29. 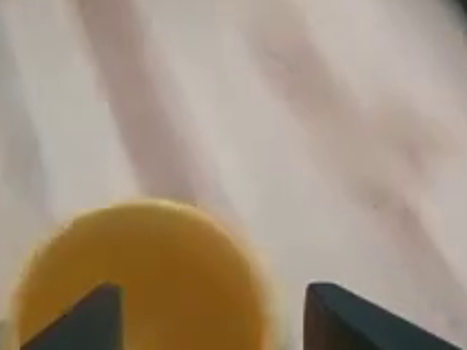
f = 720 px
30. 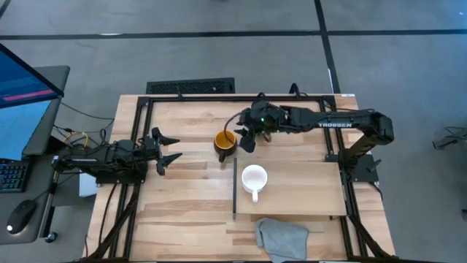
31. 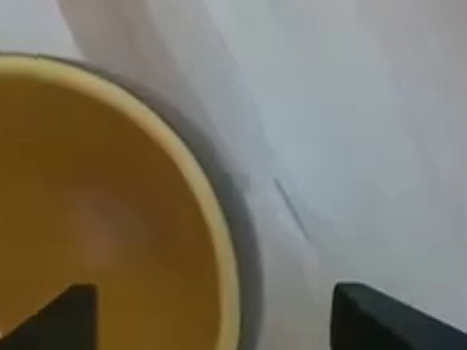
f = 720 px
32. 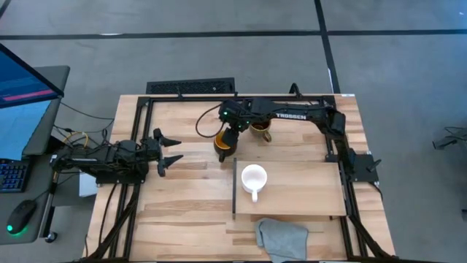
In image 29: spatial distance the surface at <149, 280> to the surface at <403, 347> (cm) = 19.0
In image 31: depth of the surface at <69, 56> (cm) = 23.5
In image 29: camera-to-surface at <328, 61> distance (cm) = 43.8
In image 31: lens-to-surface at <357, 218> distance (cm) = 23.5
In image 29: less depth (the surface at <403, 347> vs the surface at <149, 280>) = surface at <403, 347>
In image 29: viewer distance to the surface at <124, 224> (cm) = 24.8
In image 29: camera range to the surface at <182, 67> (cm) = 42.5
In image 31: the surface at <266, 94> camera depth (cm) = 23.8
